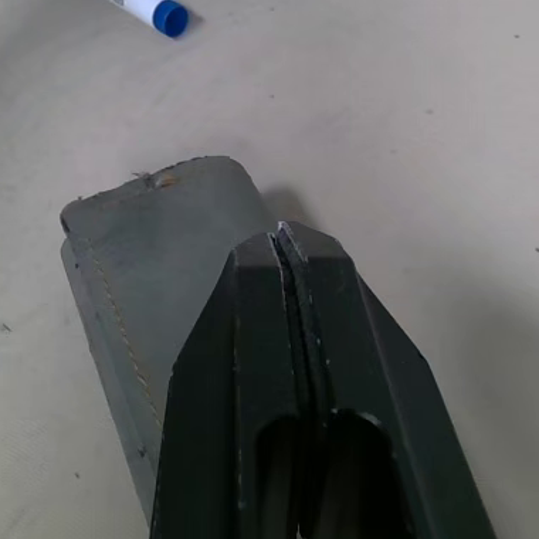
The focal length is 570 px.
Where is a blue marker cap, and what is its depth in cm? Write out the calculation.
Position in the image: (170, 17)
Edge pixels: (155, 9), (185, 27)
Apparent size = √((185 − 155)² + (27 − 9)²) = 35 px
Actual size ≈ 1.4 cm
Distance = focal length × actual size / apparent size = 570 × 1.4 / 35 = 22.8 cm
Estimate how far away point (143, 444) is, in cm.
11.3
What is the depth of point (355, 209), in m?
0.172
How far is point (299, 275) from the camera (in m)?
0.077
